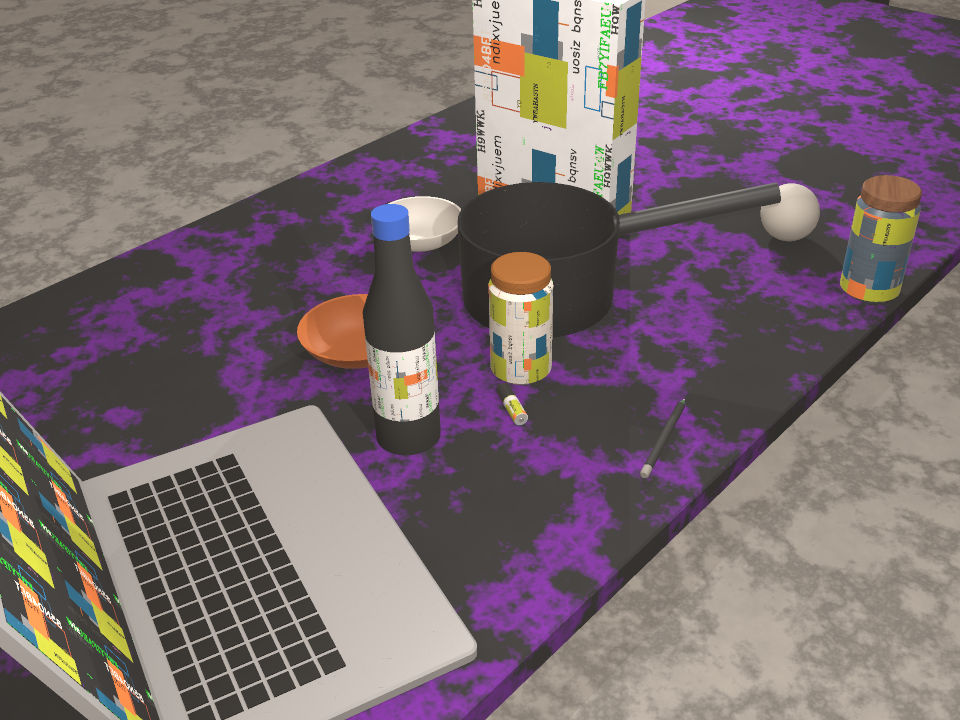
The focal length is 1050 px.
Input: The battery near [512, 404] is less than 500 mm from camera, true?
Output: No.
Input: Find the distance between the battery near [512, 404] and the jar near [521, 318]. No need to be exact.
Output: About 81 mm.
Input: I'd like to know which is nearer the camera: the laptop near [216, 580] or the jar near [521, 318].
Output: The laptop.
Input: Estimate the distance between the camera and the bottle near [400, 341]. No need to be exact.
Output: About 877 mm.
